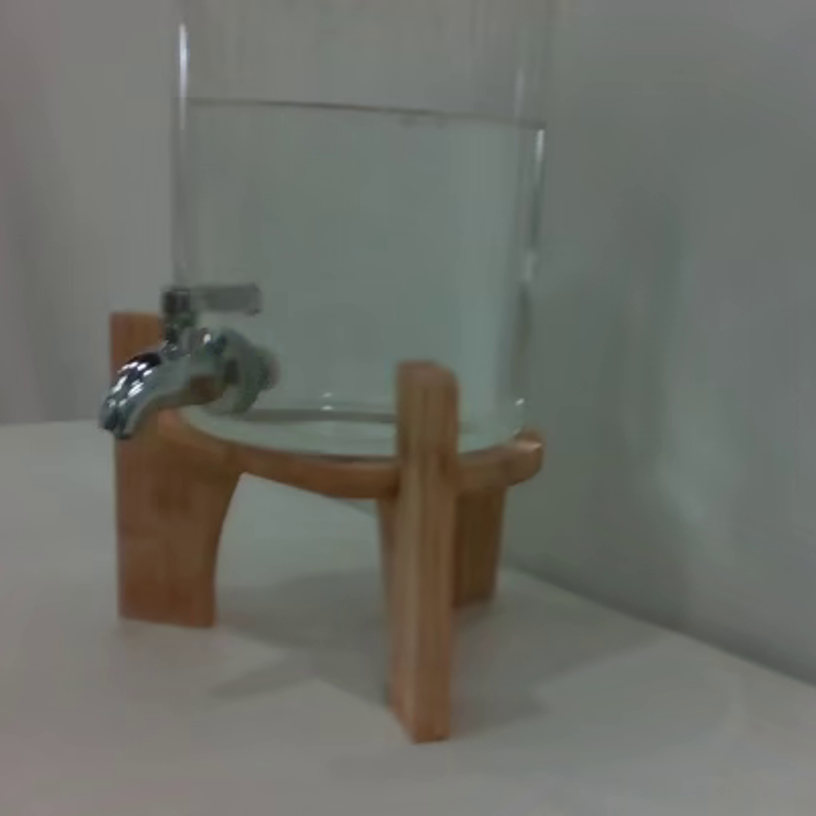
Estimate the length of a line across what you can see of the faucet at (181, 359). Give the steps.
Real size ~ 4.3 cm
Edge pixels: (166, 289), (191, 406)
Size in pixels = sqrt((191 - 166)**2 + (406 - 289)**2) = 120 px
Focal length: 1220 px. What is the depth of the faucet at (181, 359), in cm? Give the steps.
Depth = focal length * real size / size in pixels = 1220 * 4.3 / 120 = 43.7 cm
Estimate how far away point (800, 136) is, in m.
0.524
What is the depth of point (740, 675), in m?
0.557
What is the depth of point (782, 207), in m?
0.534
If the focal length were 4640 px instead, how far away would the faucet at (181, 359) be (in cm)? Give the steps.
Depth = focal length * real size / size in pixels = 4640 * 4.3 / 120 = 166.3 cm
